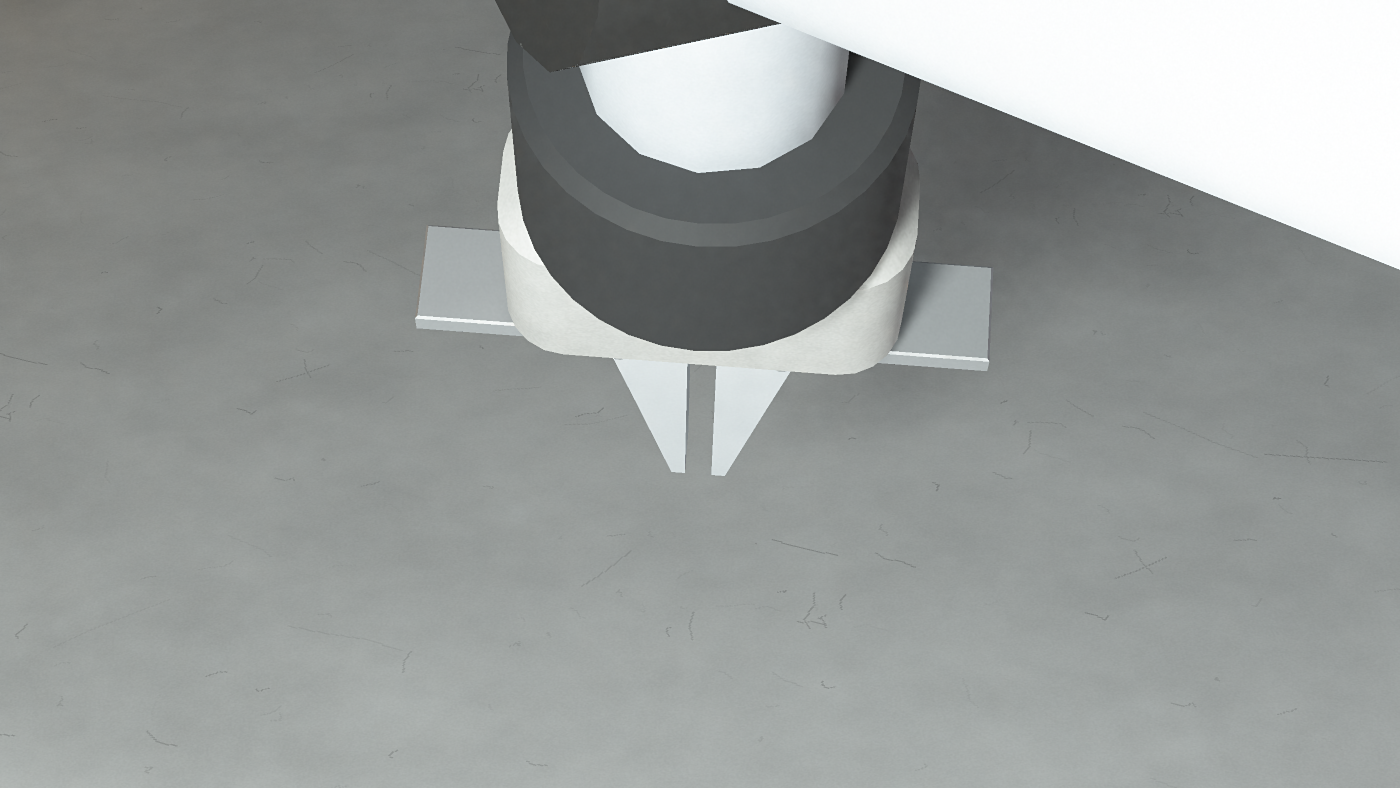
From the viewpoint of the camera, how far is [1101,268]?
109.8 centimetres

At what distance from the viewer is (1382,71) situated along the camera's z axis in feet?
1.060

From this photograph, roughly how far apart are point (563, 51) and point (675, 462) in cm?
25.6

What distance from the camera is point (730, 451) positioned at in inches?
27.50

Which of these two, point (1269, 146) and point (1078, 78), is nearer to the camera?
point (1269, 146)

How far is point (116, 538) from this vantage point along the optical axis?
95.7 cm

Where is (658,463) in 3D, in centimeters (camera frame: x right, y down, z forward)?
(-1.4, 2.3, 98.6)

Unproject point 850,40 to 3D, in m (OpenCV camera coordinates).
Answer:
(0.021, -0.050, 0.424)

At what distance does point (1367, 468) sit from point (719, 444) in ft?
1.124

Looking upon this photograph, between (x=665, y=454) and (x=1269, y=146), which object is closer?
(x=1269, y=146)

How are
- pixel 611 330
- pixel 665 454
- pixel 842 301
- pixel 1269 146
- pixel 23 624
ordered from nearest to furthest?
pixel 1269 146 → pixel 842 301 → pixel 611 330 → pixel 665 454 → pixel 23 624

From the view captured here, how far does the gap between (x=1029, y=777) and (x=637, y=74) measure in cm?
37.5

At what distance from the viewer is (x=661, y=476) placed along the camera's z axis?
978 millimetres

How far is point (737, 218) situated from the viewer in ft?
1.720

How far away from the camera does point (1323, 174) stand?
13.23 inches

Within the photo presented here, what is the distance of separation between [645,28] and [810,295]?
112 millimetres

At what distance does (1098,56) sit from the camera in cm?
36.4

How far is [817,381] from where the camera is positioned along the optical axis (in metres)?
1.031

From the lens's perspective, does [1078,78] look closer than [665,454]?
Yes

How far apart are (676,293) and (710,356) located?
0.236 feet

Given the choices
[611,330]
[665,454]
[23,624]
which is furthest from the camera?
[23,624]

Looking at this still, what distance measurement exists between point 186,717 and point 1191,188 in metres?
0.475

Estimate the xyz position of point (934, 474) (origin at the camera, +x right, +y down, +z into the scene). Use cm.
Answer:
(7.6, 2.6, 97.3)
